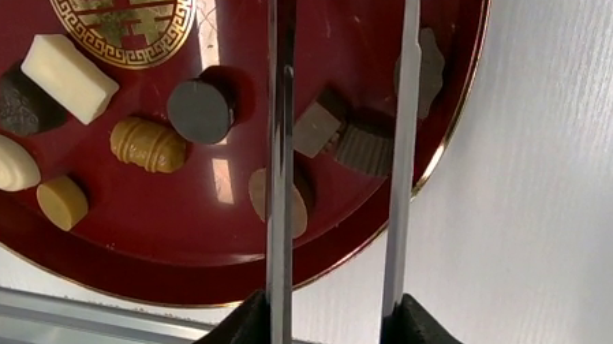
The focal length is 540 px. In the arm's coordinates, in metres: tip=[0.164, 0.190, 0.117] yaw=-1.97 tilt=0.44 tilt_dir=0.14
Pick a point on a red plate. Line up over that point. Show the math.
Red plate: at (171, 240)
Going straight down, the gripper lands at: (389, 178)
Error right in the image: about -0.115 m
Error up in the image: about -0.049 m
Image right, in the arm's axes = (cos(yaw), sin(yaw)) = (cos(-1.97), sin(-1.97)) = (-0.389, -0.921)
Image up, in the arm's axes = (-sin(yaw), cos(yaw)) = (0.921, -0.389)
Move = error right * image right + error up * image up = -0.115 * (-0.389, -0.921) + (-0.049) * (0.921, -0.389) = (0.000, 0.125) m
Target = tip + move = (0.164, 0.190) + (0.000, 0.125) = (0.164, 0.315) m
Length of the move = sqrt(0.000^2 + 0.125^2) = 0.125 m
Already lined up (within 0.02 m)? 0.125 >= 0.02, so no
